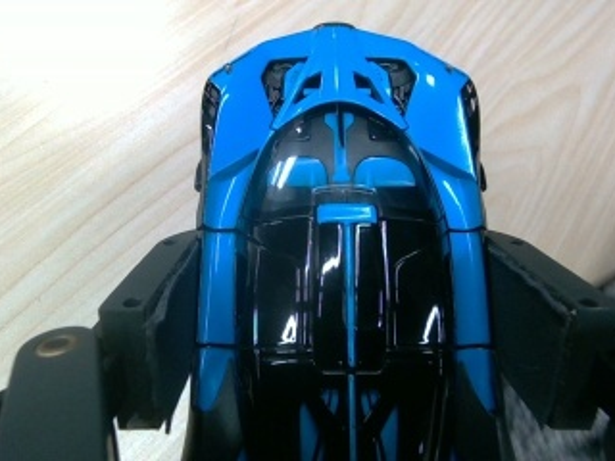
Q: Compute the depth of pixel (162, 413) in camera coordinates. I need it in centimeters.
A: Pixel (162, 413) sits about 6.9 cm away.
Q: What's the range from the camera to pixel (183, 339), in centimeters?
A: 7.5 cm from the camera.
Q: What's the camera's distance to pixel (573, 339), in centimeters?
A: About 6.3 cm from the camera.
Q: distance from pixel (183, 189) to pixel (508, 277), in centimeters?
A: Close to 15.6 cm.
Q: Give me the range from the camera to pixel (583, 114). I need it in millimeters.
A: It's roughly 243 mm from the lens.
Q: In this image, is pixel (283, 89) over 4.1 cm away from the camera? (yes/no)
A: yes
